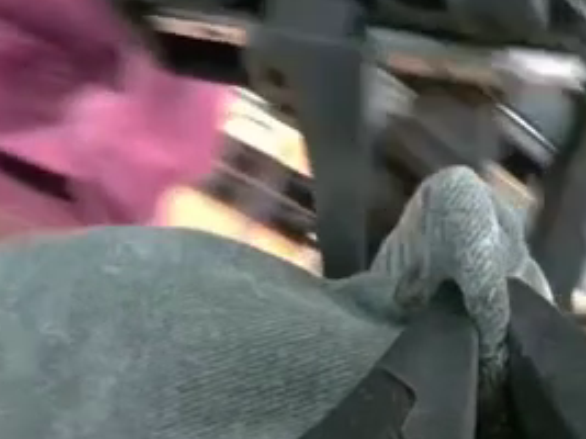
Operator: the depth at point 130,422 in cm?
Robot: Approximately 11.0 centimeters.
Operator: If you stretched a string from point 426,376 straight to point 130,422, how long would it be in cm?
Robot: I'd say 5.5 centimeters.
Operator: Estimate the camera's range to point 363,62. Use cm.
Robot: Depth: 17.4 centimeters.
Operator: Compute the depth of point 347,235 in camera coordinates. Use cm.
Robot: 18.3 centimeters or so.
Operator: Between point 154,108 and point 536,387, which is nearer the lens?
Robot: The nearer one is point 536,387.
